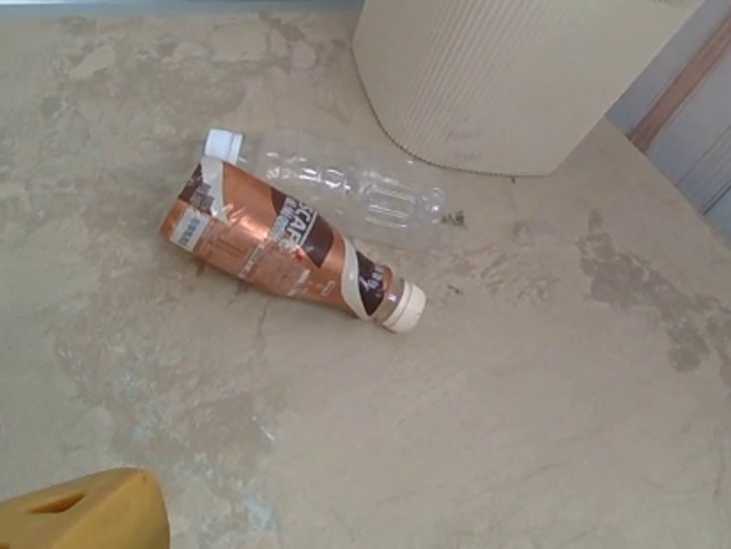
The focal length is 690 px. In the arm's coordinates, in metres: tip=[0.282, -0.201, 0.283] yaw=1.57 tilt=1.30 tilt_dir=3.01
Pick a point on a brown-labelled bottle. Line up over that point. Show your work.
Brown-labelled bottle: pixel (280, 241)
Where the gripper would land: below the picture
Error right in the picture ≈ -0.010 m
Error up in the picture ≈ 0.243 m
Picture right, in the arm's axes = (cos(yaw), sin(yaw)) = (cos(1.57), sin(1.57)) = (0.001, 1.000)
Picture up, in the arm's axes = (-sin(yaw), cos(yaw)) = (-1.000, 0.001)
Move = error right × picture right + error up × picture up = -0.010 × (0.001, 1.000) + 0.243 × (-1.000, 0.001) = (-0.243, -0.010) m
Target = tip + move = (0.282, -0.201) + (-0.243, -0.010) = (0.039, -0.211) m
Distance to move = √((-0.243)² + (-0.010)²) = 0.243 m
Lined up before moving (within 0.02 m)? 0.243 ≥ 0.02, so no
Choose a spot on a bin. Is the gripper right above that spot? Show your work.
Bin: pixel (519, 15)
Where the gripper would land: below the picture
Error right in the picture ≈ 0.100 m
Error up in the picture ≈ 0.417 m
Picture right, in the arm's axes = (cos(yaw), sin(yaw)) = (cos(1.57), sin(1.57)) = (0.001, 1.000)
Picture up, in the arm's axes = (-sin(yaw), cos(yaw)) = (-1.000, 0.001)
Move = error right × picture right + error up × picture up = 0.100 × (0.001, 1.000) + 0.417 × (-1.000, 0.001) = (-0.417, 0.100) m
Target = tip + move = (0.282, -0.201) + (-0.417, 0.100) = (-0.135, -0.101) m
Distance to move = √((-0.417)² + 0.100²) = 0.429 m
Lined up (within 0.02 m)? 0.429 ≥ 0.02, so no
